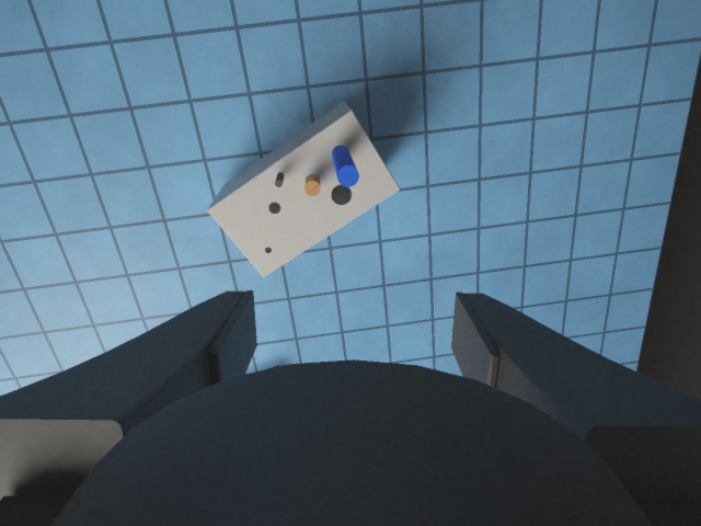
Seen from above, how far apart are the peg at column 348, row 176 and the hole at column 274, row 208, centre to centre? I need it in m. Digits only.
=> 0.056
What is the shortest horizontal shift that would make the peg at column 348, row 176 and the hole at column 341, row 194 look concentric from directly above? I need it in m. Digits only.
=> 0.027
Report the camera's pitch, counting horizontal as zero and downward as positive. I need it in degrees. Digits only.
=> 65
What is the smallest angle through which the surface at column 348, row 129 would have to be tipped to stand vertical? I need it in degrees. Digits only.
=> 90
